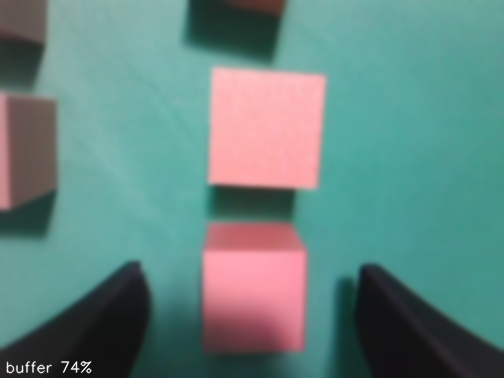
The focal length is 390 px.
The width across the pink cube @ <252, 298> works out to 0.03 metres.
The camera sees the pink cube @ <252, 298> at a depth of 0.11 metres.
